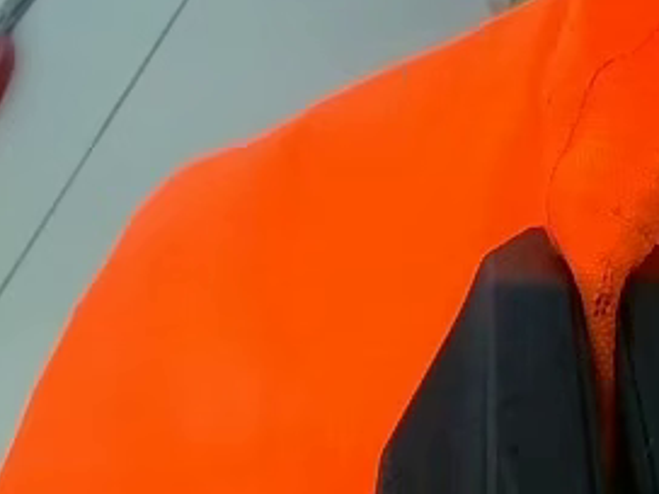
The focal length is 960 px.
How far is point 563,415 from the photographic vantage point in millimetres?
65

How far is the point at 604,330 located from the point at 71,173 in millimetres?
281

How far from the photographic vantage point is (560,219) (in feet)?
0.26

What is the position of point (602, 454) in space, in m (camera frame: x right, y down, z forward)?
(0.018, 0.014, 0.064)

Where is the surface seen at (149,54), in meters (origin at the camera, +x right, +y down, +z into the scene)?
(-0.064, -0.070, 0.357)

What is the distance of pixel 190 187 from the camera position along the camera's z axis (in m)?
0.22

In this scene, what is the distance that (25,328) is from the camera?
0.29 meters

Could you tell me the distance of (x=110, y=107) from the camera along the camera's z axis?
348 mm

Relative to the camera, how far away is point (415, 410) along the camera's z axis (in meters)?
0.07

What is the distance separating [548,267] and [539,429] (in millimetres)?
17

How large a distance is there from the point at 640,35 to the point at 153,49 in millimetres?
281

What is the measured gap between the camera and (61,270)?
0.30 meters

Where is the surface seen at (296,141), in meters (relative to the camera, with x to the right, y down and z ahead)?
(-0.006, -0.021, 0.194)

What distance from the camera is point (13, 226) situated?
333mm

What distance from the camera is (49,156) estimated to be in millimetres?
350
